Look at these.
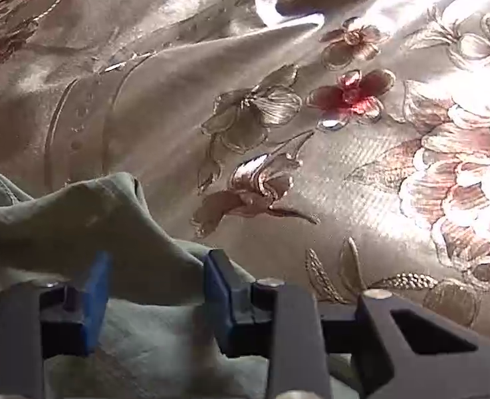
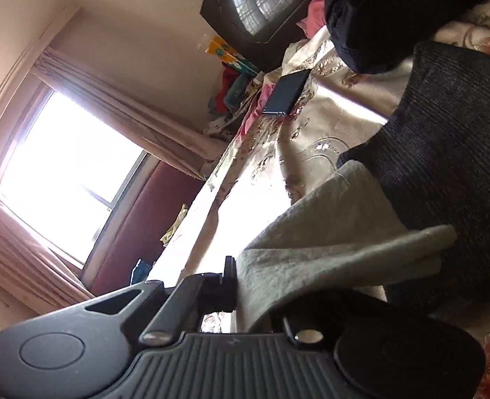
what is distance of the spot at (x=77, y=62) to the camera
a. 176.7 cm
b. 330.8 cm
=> a. 176.7 cm
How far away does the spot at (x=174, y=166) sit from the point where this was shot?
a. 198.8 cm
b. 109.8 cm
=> a. 198.8 cm
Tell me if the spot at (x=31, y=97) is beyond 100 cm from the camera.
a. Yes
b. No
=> a. Yes
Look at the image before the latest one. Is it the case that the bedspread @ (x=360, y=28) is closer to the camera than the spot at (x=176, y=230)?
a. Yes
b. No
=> b. No
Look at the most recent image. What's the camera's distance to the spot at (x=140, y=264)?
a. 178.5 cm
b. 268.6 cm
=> a. 178.5 cm
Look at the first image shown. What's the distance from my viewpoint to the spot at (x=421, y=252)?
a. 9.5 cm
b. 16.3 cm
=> b. 16.3 cm
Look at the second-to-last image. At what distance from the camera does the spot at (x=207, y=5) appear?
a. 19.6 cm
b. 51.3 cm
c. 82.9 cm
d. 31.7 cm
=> d. 31.7 cm
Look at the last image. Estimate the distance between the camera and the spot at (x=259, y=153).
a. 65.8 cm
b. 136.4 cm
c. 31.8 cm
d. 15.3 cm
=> a. 65.8 cm
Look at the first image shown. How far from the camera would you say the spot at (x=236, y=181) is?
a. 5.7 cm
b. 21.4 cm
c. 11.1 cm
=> b. 21.4 cm
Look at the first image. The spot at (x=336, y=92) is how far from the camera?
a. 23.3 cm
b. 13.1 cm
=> a. 23.3 cm
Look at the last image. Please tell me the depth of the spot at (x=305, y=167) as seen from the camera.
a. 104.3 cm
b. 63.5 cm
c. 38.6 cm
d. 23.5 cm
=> c. 38.6 cm
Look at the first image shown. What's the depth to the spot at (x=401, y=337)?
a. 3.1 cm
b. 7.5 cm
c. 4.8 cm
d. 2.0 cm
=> b. 7.5 cm
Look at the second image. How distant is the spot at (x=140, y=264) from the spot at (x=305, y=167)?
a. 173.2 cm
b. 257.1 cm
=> a. 173.2 cm
